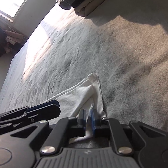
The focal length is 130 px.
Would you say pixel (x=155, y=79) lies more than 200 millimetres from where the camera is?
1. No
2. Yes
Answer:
1
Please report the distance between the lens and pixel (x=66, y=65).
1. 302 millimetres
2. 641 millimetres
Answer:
1
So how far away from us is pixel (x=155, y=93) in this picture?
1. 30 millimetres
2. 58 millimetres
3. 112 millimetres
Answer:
3
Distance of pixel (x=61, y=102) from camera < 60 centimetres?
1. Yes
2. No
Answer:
1
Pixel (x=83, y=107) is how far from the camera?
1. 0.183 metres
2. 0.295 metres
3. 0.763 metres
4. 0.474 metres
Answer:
1
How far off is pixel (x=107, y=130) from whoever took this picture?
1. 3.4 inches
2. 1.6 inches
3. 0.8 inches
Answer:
1
